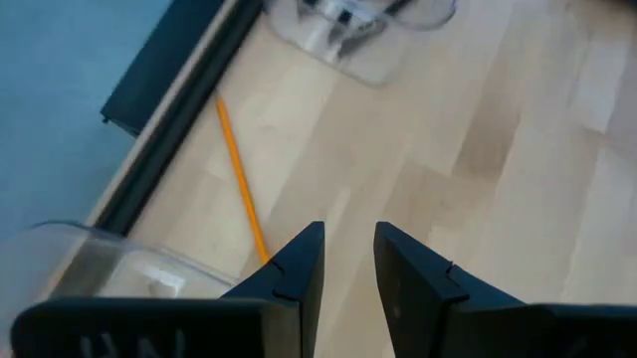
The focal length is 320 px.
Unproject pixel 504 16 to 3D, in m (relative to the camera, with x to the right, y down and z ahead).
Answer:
(0.210, -0.191, 0.366)

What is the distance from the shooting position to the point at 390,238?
89mm

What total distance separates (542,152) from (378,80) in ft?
0.621

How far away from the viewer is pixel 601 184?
1.100ft

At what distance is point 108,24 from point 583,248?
148.6 cm

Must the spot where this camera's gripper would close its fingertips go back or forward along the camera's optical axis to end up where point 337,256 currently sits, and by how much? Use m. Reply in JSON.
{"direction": "forward", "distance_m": 0.182}

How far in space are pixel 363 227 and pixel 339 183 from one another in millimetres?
47

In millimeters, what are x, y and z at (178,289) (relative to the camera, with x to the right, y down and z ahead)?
(-121, 91, 271)

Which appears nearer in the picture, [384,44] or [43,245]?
[43,245]

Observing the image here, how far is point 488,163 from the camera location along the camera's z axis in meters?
0.326

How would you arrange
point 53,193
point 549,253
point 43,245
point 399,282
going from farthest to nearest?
point 53,193, point 549,253, point 43,245, point 399,282

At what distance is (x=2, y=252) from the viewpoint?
0.260m

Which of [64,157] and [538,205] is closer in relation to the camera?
[538,205]

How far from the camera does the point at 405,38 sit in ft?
1.131

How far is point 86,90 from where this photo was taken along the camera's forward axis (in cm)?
111.5

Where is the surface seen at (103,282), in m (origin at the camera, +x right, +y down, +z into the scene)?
(-0.181, 0.084, 0.265)

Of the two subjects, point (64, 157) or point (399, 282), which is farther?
point (64, 157)

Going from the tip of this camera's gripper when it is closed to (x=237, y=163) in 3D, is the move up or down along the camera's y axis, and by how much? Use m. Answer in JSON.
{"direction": "up", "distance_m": 0.036}

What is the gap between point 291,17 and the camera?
33.3 centimetres

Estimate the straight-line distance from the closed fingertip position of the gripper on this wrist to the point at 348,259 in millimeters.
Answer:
190

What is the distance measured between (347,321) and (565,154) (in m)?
0.286

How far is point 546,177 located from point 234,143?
12.48 inches

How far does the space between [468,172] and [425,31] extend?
162 millimetres

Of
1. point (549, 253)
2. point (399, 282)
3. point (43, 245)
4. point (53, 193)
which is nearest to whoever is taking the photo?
point (399, 282)

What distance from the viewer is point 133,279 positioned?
0.882 feet

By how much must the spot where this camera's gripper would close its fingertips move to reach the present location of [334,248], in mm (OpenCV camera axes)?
(2, 41, 184)

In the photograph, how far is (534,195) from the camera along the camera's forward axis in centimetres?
32.5
